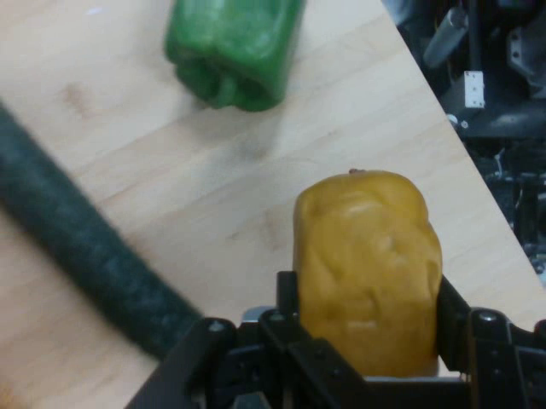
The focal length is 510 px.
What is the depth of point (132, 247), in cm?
28.9
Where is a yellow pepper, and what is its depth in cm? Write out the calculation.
Pixel: (368, 251)
Edges: (297, 272), (441, 274)
Apparent size = sqrt((441 - 297)^2 + (274 - 272)^2) = 144 px
True size: about 4.5 cm
Depth = focal length * true size / apparent size = 510 * 4.5 / 144 = 15.9 cm
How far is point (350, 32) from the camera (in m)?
0.297
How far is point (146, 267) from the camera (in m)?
0.265
